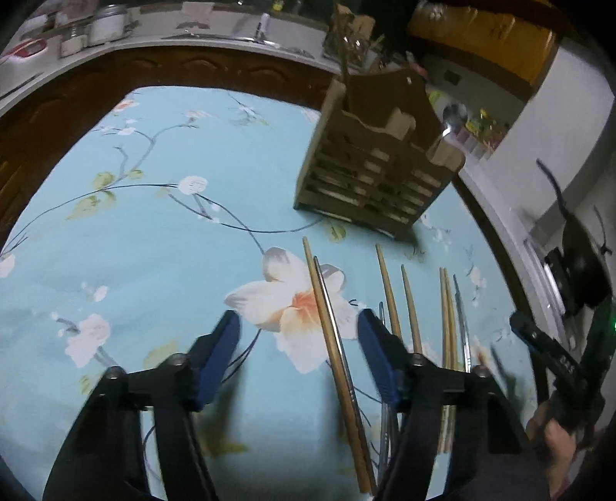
Question: In this picture, how far from the camera is point (386, 376)? In m, please. Just the number.
Answer: 0.076

Question: Quick check: how far is point (491, 258) from point (389, 352)? In m, please. Just the number.
Answer: 0.463

Question: What's the camera's distance to point (389, 352)? In m, please. Just the number.
Answer: 0.083

Question: Let me know the depth of point (426, 245). In m, please. Just the number.
Answer: 0.297

Question: Which one is closer up, point (107, 180) or point (491, 258)?
Answer: point (107, 180)

Question: From this vantage point, how far off is point (149, 163)? In m, please. Just the number.
Answer: 0.225

Question: Find the distance between point (309, 266) and the camera. In m, please. Just the number.
Answer: 0.213

